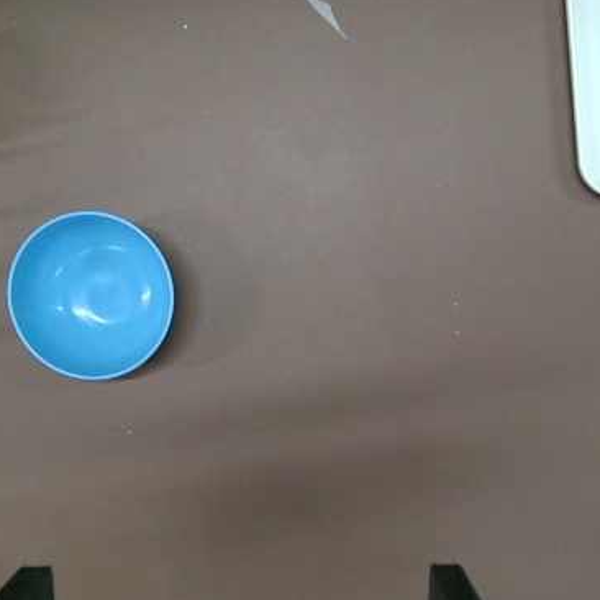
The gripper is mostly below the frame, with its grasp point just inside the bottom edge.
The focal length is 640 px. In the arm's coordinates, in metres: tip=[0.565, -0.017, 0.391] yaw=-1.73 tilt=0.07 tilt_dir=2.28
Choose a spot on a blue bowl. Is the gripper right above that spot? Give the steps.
Blue bowl: at (90, 282)
Spot straight below the gripper: (292, 345)
Error right in the picture ≈ -0.172 m
Error up in the picture ≈ 0.058 m
Picture right, in the arm's axes = (cos(yaw), sin(yaw)) = (cos(-1.73), sin(-1.73)) = (-0.159, -0.987)
Picture up, in the arm's axes = (-sin(yaw), cos(yaw)) = (0.987, -0.159)
Move = error right × picture right + error up × picture up = -0.172 × (-0.159, -0.987) + 0.058 × (0.987, -0.159) = (0.085, 0.161) m
Goal = tip + move = (0.565, -0.017) + (0.085, 0.161) = (0.650, 0.144) m
Distance to move = √(0.085² + 0.161²) = 0.182 m
Lined up (within 0.02 m)? 0.182 ≥ 0.02, so no
